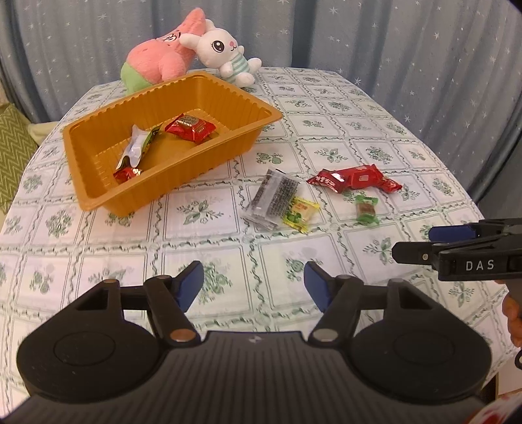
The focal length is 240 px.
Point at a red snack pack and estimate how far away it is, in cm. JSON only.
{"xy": [191, 127], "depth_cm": 33.7}
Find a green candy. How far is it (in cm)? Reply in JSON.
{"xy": [366, 208], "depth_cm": 27.6}
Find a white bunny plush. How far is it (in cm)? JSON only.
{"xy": [225, 52], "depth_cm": 43.9}
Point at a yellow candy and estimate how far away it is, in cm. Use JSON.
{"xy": [300, 212], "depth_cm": 27.1}
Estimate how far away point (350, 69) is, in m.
0.71
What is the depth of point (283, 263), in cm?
24.0
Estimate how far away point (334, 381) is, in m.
0.04
